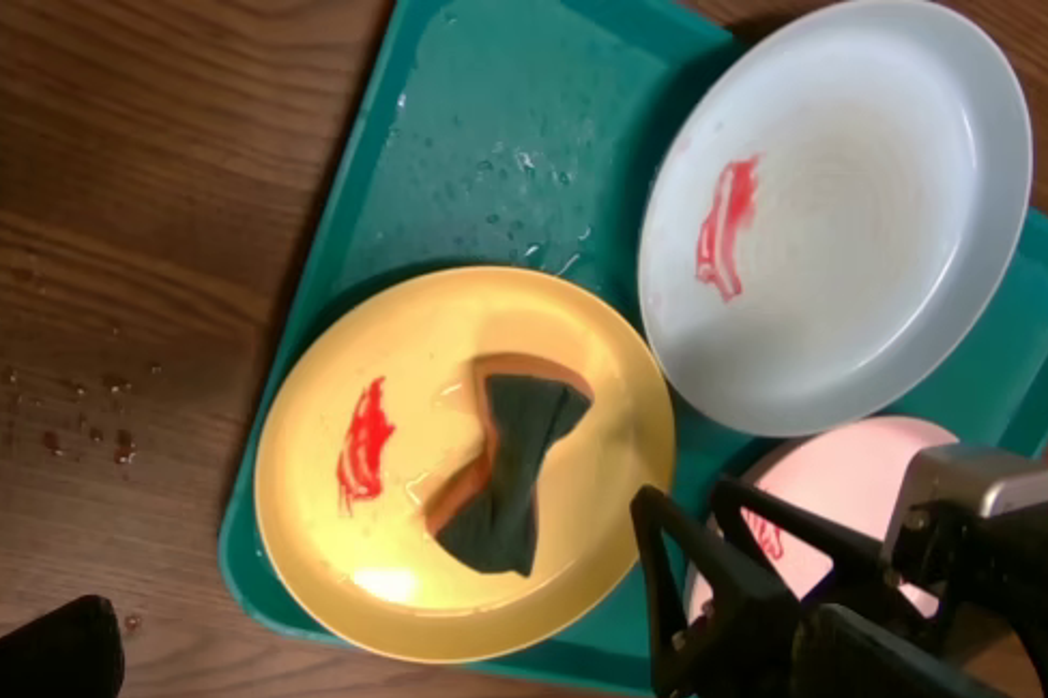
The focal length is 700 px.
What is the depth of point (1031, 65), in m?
0.331
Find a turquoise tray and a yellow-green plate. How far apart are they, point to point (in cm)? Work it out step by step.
Turquoise tray: at (531, 97), depth: about 27.9 cm
Yellow-green plate: at (379, 394), depth: about 29.8 cm
Gap across the image: about 13.5 cm
Depth gap = 29.8 - 27.9 = 1.9 cm
Straight-line distance = sqrt(gap across the image^2 + depth gap^2) = sqrt(13.5^2 + 1.9^2) = 13.6 cm
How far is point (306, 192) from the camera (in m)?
0.271
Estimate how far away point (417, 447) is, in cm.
31.0
